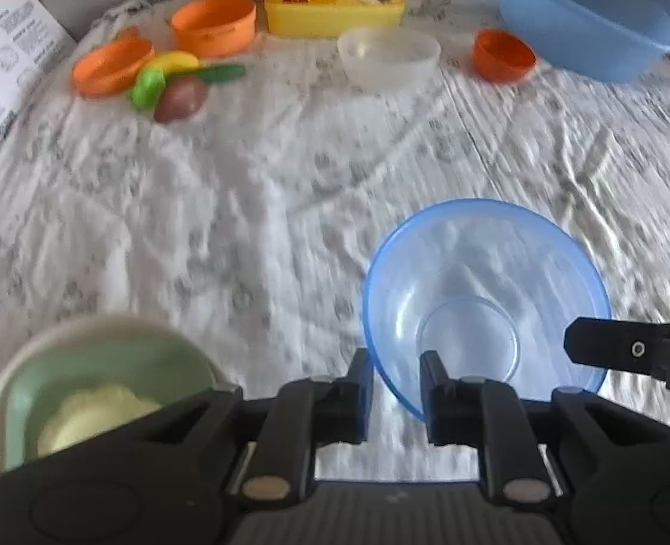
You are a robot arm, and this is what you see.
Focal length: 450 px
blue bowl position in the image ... [486, 300]
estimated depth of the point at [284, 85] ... 0.377 m
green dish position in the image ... [92, 382]
